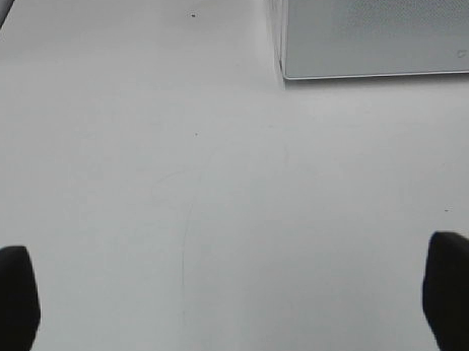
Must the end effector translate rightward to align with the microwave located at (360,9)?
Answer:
Yep
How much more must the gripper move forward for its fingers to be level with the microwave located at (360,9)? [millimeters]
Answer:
390 millimeters
